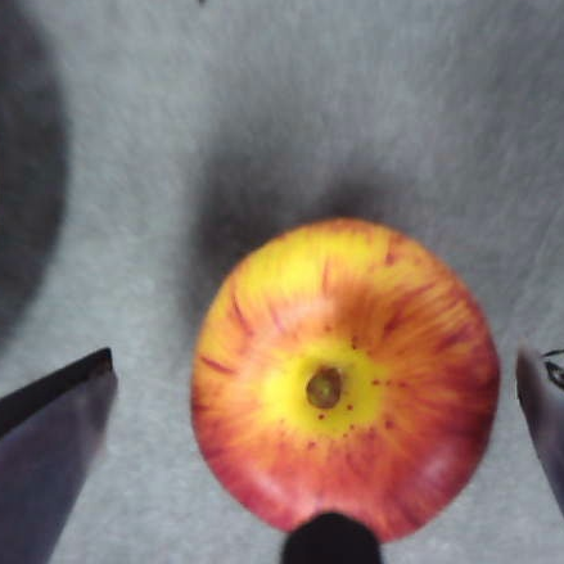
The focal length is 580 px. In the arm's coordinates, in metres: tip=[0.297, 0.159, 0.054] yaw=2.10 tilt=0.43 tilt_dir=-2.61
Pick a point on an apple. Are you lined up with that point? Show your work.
Apple: pixel (346, 378)
Where the gripper would land: (321, 365)
Offset right in the picture ≈ 0.004 m
Offset up in the picture ≈ -0.001 m
Picture right, in the arm's axes = (cos(yaw), sin(yaw)) = (cos(2.10), sin(2.10)) = (-0.505, 0.863)
Picture up, in the arm's axes = (-sin(yaw), cos(yaw)) = (-0.863, -0.505)
Move = offset right * picture right + offset up * picture up = 0.004 * (-0.505, 0.863) + (-0.001) * (-0.863, -0.505) = (-0.001, 0.004) m
New position = tip + move = (0.297, 0.159) + (-0.001, 0.004) = (0.296, 0.163) m
Length of the move = sqrt((-0.001)^2 + 0.004^2) = 0.004 m
Lined up (within 0.02 m)? 0.004 < 0.02, so yes
